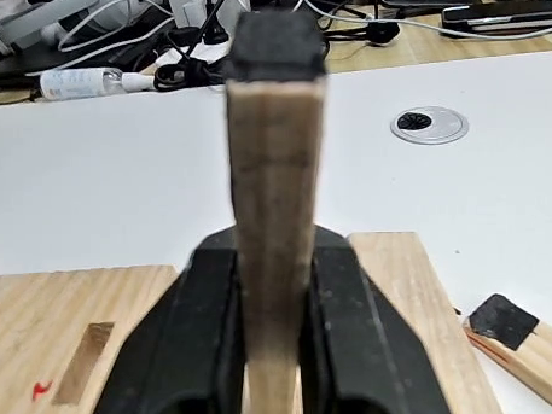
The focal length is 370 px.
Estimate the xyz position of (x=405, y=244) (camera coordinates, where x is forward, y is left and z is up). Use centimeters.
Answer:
(18.4, -6.5, -1.9)

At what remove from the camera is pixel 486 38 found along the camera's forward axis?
445 mm

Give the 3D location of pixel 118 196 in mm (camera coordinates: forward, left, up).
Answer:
(290, 124, 9)

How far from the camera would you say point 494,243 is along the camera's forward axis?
20.4 cm

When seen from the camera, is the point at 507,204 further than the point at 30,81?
No

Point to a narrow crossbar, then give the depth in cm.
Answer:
(274, 199), 5.6 cm

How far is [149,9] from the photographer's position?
0.602 meters

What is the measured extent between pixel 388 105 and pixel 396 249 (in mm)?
198

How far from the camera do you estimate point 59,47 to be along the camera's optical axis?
59.3 cm

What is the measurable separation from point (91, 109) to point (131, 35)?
22.5cm

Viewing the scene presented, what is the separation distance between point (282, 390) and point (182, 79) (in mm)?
426

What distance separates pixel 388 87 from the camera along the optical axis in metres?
0.366

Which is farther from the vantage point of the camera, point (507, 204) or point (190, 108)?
point (190, 108)

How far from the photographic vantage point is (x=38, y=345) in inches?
6.44

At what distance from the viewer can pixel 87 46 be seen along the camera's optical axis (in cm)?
57.5

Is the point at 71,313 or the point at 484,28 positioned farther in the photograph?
the point at 484,28

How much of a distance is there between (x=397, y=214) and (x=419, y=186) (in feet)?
0.104

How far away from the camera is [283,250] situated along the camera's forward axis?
2.41 inches
